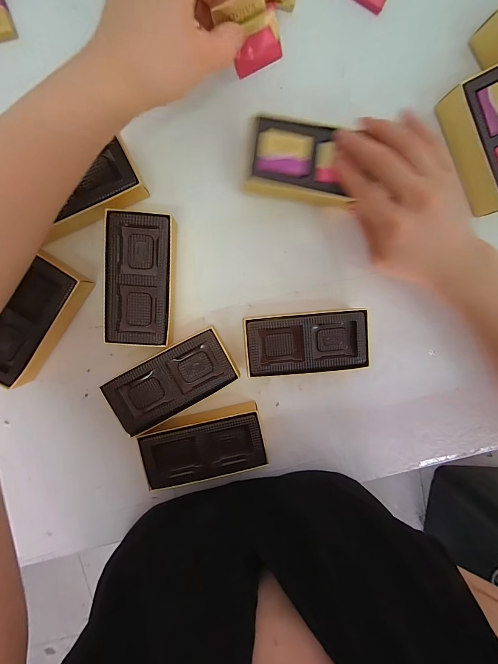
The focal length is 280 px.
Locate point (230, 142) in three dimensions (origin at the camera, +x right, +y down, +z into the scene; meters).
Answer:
(-0.016, -0.172, 0.256)

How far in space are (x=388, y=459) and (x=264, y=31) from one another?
41.2 centimetres

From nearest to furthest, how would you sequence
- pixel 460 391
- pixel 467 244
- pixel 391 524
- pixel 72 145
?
pixel 72 145, pixel 467 244, pixel 391 524, pixel 460 391

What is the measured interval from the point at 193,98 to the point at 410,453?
41.2 cm

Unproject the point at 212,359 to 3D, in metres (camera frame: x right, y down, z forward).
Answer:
(-0.033, 0.025, 0.260)

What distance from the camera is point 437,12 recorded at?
0.258m

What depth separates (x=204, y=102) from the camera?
24.3 centimetres

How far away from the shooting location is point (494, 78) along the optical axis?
0.793 ft

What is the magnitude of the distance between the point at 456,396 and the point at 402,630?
0.217 m

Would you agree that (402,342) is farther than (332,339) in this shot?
Yes

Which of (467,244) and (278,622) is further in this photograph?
(467,244)

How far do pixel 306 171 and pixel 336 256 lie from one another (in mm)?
82

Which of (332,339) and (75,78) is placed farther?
(332,339)

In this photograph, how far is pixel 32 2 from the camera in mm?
239

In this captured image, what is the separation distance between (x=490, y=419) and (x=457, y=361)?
86 mm

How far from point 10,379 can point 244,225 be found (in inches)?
9.85

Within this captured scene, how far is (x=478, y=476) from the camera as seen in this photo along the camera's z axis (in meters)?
1.049

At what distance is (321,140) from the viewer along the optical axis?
0.242m

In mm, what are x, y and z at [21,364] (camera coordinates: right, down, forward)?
(-196, 28, 244)

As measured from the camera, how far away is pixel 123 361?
27.9 centimetres

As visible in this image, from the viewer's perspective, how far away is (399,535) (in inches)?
10.41

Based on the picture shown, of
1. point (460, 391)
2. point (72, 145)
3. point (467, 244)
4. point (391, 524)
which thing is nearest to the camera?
point (72, 145)

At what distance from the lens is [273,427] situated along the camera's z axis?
0.974ft
